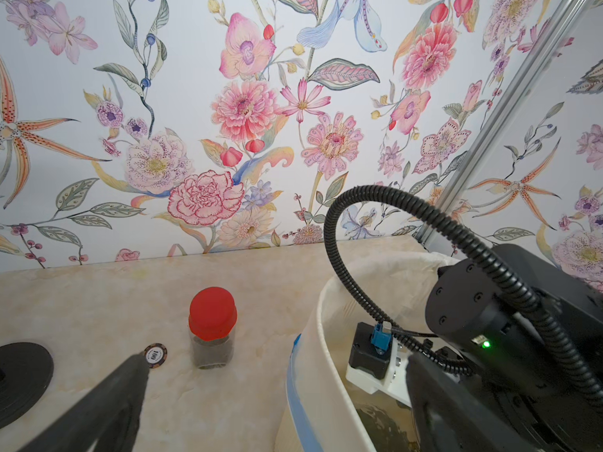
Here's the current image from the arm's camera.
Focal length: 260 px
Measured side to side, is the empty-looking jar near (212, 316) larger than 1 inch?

Yes

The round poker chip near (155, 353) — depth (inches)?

17.7

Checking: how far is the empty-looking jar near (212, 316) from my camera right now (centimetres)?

37.8

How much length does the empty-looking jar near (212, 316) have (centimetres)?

13.1

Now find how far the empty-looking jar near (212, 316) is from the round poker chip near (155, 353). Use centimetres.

16.0

